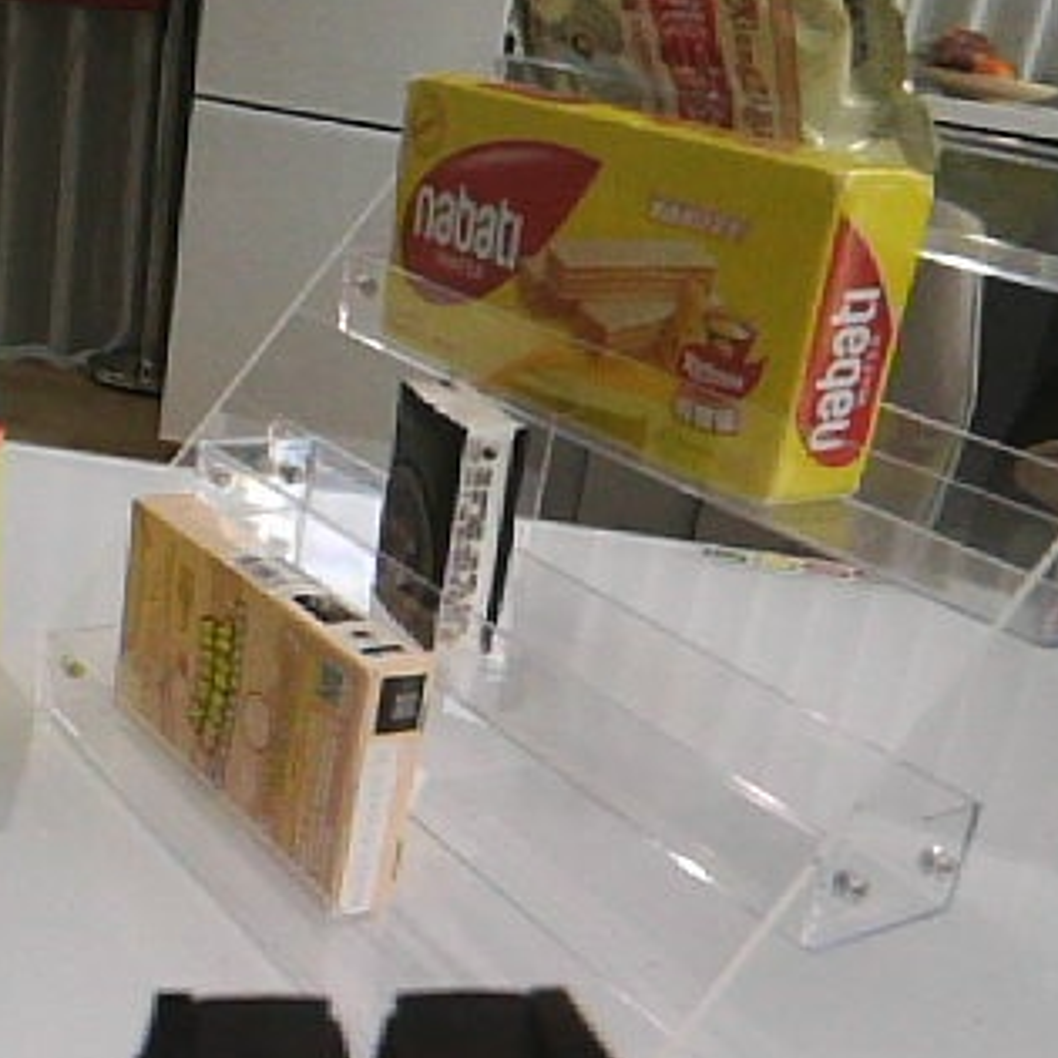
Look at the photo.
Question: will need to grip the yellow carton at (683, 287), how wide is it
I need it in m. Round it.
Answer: I'd estimate 0.09 meters.

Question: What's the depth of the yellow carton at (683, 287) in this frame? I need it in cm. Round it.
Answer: It's 48 centimeters away.

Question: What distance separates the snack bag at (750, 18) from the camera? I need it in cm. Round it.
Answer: Depth: 49 centimeters.

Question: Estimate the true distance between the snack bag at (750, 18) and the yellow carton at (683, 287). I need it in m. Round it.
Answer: That's roughly 0.09 meters.

